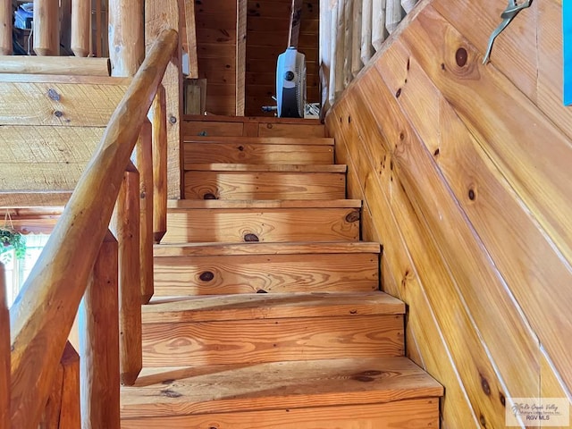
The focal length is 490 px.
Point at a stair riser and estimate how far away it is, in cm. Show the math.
Location: (272, 340)
Edge pixels: (143, 345), (402, 334)
Apparent size = sqrt((402 - 143)**2 + (345 - 334)**2) = 259 px
Real size ~ 87.6 cm
Distance = focal length * real size / apparent size = 490 * 87.6 / 259 = 165.7 cm
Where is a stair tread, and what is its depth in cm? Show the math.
Location: (276, 386)
Edge pixels: (123, 394), (432, 378)
Apparent size = sqrt((432 - 123)**2 + (394 - 378)**2) = 309 px
Real size ~ 91.5 cm
Distance = focal length * real size / apparent size = 490 * 91.5 / 309 = 145.1 cm
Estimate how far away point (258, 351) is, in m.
1.640
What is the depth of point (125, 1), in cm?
191.1
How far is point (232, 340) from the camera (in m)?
1.632
